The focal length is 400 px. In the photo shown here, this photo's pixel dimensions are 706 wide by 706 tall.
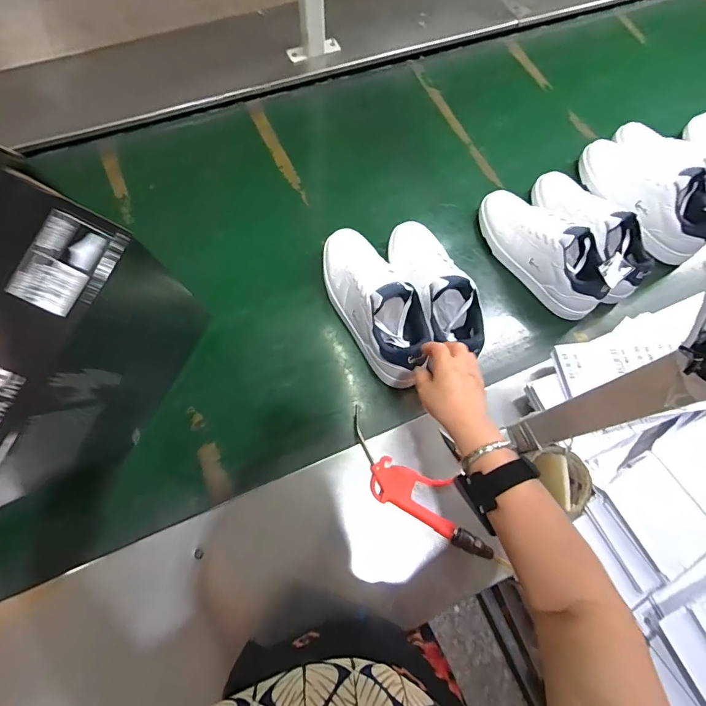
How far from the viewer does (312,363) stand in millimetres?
652

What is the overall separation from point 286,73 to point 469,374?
80.0 cm

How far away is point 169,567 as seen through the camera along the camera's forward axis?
512 mm

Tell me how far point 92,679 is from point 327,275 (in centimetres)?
60.1

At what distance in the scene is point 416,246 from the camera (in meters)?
0.67

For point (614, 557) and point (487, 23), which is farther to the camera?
point (487, 23)

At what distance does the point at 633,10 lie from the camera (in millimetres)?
1008

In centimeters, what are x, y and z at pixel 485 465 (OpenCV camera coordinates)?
(12.7, 10.7, 38.7)

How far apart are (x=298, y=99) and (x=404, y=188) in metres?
0.32

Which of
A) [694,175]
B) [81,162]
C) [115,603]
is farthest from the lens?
[81,162]

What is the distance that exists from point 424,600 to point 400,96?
0.96m

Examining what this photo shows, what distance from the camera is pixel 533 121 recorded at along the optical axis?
885 mm

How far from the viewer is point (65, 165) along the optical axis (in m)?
0.74

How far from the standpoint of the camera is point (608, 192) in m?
0.76

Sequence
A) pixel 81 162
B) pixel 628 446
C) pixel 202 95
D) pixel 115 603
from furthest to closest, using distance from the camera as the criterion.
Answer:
pixel 202 95, pixel 81 162, pixel 628 446, pixel 115 603

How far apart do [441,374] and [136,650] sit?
47.9 cm

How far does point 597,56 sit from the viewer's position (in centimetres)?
93.9

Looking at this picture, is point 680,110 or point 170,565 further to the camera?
point 680,110

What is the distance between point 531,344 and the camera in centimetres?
69.9

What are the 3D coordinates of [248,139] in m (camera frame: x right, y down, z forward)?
(-0.208, -0.427, 0.808)

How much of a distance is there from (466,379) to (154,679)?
49.6 cm

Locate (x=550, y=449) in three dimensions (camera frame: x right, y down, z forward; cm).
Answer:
(26.7, 13.1, 54.7)
